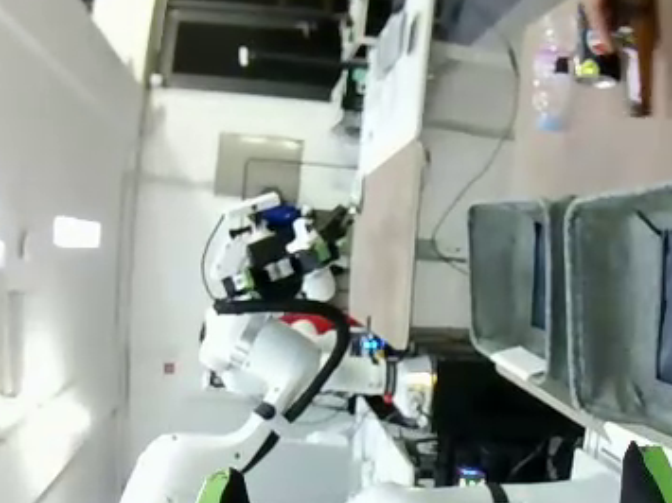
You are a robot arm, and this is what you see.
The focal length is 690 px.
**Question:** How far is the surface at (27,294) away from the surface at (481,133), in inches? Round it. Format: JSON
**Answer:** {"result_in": 117}

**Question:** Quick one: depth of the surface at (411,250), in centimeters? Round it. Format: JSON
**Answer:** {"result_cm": 210}

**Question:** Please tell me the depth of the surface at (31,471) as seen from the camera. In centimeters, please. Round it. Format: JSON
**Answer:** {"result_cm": 386}

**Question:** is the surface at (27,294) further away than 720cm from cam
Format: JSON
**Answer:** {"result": false}

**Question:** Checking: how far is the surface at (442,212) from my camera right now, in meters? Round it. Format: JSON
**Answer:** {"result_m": 2.26}

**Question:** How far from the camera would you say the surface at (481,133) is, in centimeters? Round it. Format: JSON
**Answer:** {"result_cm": 227}

